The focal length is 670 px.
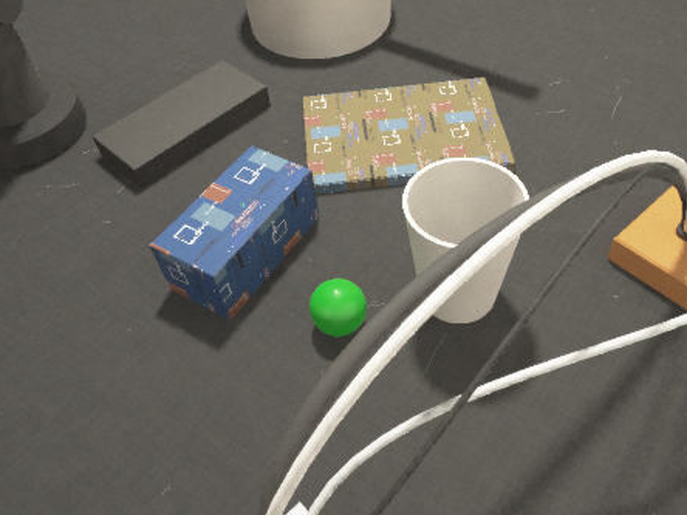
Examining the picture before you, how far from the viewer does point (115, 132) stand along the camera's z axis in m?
0.65

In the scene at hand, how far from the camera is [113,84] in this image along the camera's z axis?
73.8 centimetres

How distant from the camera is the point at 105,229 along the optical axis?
600mm

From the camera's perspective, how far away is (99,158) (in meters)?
0.66

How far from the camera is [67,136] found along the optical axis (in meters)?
0.67

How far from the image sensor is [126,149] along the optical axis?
628mm

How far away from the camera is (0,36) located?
596 millimetres

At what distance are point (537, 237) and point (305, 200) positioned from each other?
0.20 meters

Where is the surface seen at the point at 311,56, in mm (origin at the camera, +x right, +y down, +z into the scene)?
(-34, -222, 736)

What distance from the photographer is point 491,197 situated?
48.0 centimetres

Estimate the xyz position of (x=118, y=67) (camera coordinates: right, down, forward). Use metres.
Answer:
(-0.251, -0.213, 0.757)

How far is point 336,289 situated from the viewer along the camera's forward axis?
48.4 centimetres

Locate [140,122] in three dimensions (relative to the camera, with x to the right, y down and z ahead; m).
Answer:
(-0.195, -0.130, 0.651)
